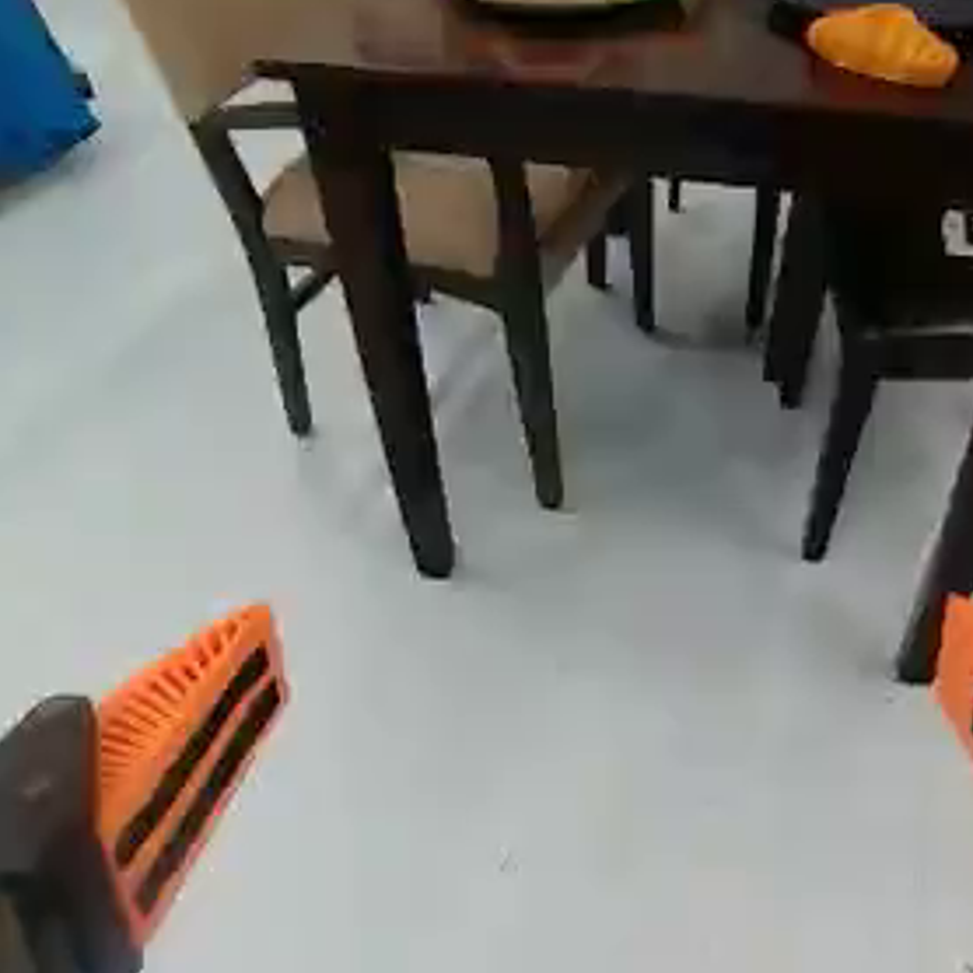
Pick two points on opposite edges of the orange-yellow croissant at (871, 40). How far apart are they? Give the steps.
Real size ≈ 12.5 cm
Opposite edges: (802, 31), (958, 53)
Size in pixels = √((958 − 802)² + (53 − 31)²) = 158 px
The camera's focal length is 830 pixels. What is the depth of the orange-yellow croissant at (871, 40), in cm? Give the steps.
Depth = focal length × real size / size in pixels = 830 × 12.5 / 158 = 65.7 cm
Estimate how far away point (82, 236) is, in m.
1.891
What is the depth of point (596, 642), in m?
1.054
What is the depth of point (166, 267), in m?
1.771
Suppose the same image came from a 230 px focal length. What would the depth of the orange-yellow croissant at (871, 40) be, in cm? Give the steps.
Depth = focal length × real size / size in pixels = 230 × 12.5 / 158 = 18.2 cm
